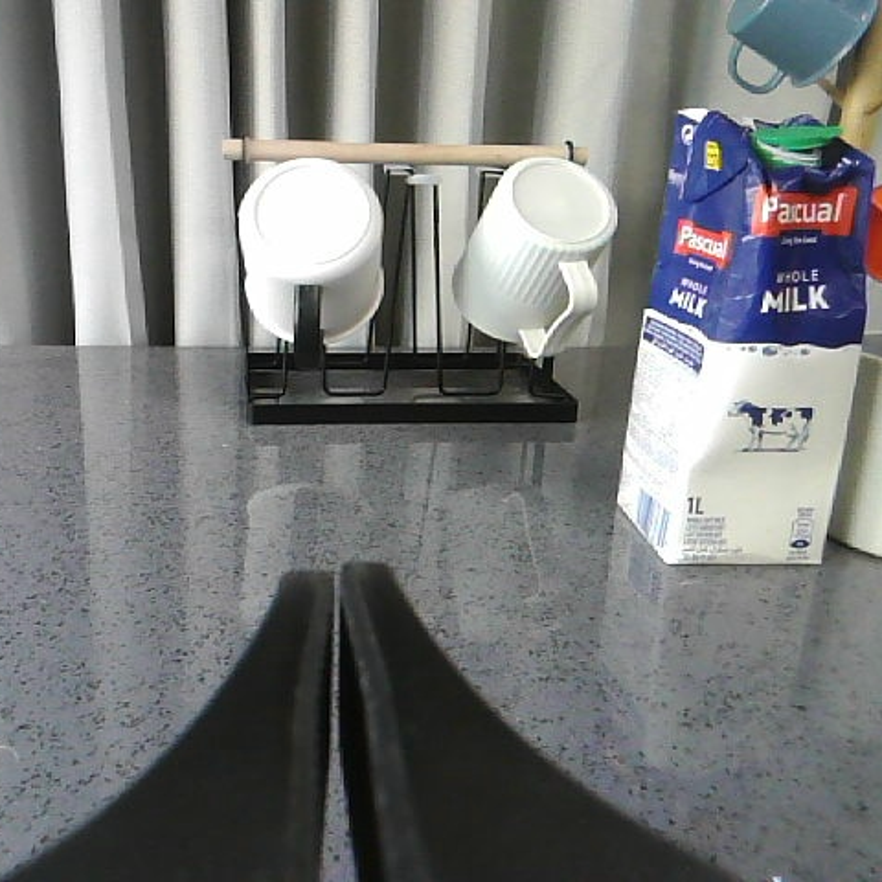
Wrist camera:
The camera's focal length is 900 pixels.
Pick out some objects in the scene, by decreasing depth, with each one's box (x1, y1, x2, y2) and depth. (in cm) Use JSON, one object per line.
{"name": "black dish rack", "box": [239, 165, 579, 424], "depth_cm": 64.5}
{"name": "white mug", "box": [454, 158, 617, 358], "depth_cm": 54.7}
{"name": "white mug", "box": [239, 158, 384, 344], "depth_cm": 53.1}
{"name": "milk carton", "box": [617, 110, 873, 564], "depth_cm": 37.5}

